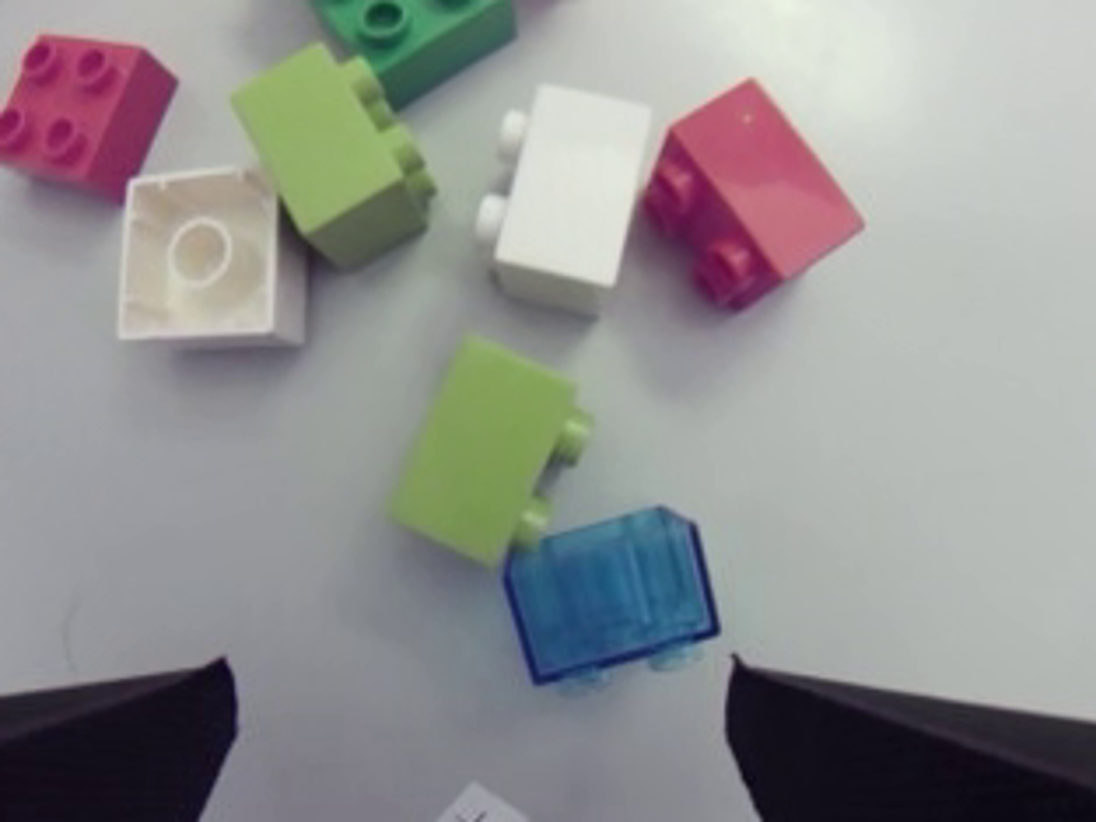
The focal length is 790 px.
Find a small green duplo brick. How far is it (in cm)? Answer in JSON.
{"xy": [505, 421], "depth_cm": 12.1}
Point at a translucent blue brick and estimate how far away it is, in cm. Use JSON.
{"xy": [607, 589], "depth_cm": 12.2}
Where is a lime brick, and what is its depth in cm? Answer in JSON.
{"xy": [337, 152], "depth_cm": 12.0}
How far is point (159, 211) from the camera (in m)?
0.136
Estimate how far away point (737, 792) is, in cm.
15.1
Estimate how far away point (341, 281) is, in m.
0.153
